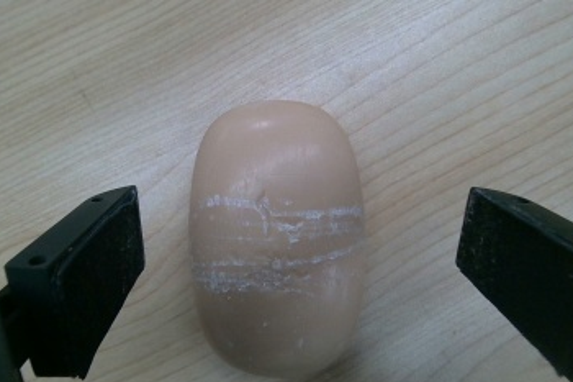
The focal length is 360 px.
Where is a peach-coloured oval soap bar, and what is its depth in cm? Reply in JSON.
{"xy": [277, 230], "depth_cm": 10.8}
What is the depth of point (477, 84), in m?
0.132
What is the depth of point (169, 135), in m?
0.137
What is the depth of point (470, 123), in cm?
13.2
